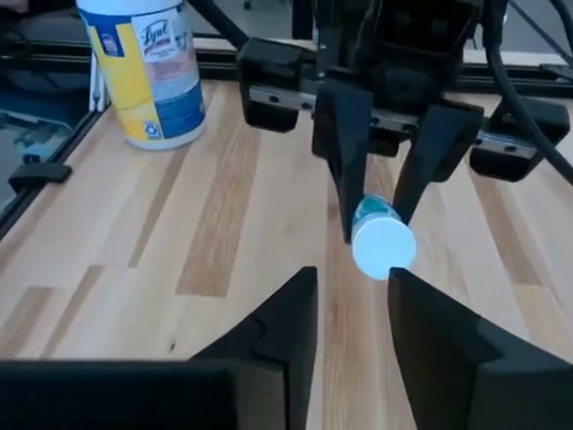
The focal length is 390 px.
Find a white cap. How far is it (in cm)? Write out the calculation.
Position in the image: (383, 244)
Opposite edges: (354, 261), (411, 231)
Apparent span = sqrt((411 - 354)^2 + (261 - 231)^2) = 64 px
Real span ≈ 2.3 cm
Depth = focal length * real span / apparent span = 390 * 2.3 / 64 = 14.0 cm
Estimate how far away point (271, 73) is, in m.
0.222
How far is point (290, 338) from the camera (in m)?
0.065
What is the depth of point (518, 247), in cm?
39.8
